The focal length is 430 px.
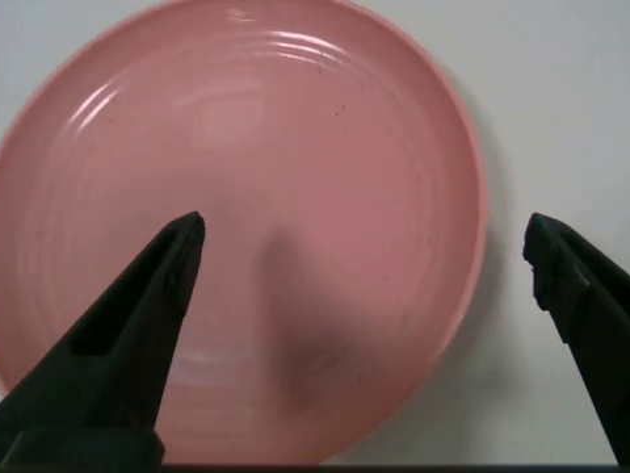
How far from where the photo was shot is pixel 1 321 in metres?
0.149

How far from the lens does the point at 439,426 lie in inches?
5.03

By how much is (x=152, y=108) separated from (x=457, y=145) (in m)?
0.118

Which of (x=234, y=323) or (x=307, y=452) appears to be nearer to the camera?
(x=307, y=452)

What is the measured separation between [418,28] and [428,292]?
4.38 inches

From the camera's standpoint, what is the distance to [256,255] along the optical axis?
159 mm

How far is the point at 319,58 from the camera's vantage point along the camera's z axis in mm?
161

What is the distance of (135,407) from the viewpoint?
0.262 feet

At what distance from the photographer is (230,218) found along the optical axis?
16.5 cm

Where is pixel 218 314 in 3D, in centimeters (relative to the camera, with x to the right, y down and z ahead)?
(-3.4, 2.8, 15.4)

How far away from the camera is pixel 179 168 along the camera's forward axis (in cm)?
17.2

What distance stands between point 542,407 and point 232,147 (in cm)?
13.9

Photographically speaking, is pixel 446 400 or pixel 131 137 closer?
pixel 446 400

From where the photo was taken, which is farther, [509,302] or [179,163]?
[179,163]

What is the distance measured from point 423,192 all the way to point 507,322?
0.161 feet

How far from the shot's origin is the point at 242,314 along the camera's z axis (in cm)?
15.3

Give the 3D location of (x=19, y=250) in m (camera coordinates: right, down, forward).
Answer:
(-0.106, 0.005, 0.159)

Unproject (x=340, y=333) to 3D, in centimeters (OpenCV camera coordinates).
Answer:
(0.8, 3.2, 14.2)

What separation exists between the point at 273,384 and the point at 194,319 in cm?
3.7

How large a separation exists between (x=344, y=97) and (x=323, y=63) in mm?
16

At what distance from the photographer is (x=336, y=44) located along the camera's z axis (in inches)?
6.19
